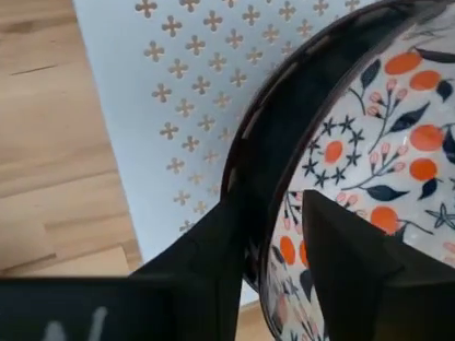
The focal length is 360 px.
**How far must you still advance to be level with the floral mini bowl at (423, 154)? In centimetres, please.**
Around 5.7cm to go.

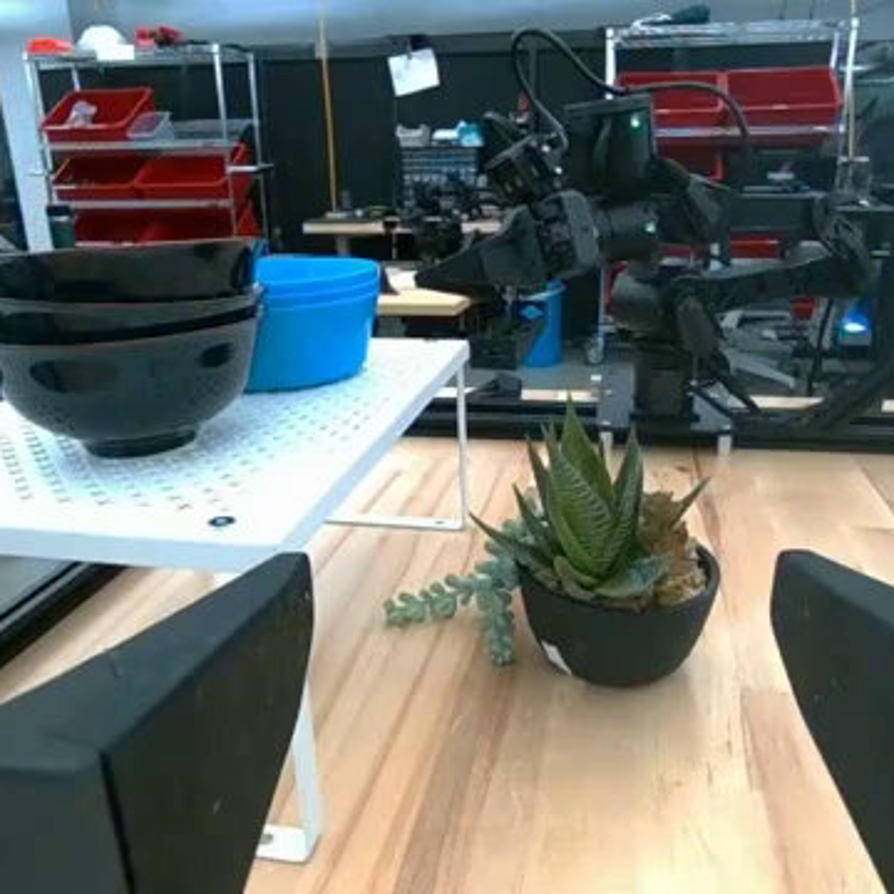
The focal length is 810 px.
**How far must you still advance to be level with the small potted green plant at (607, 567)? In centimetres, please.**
Around 23.7cm to go.

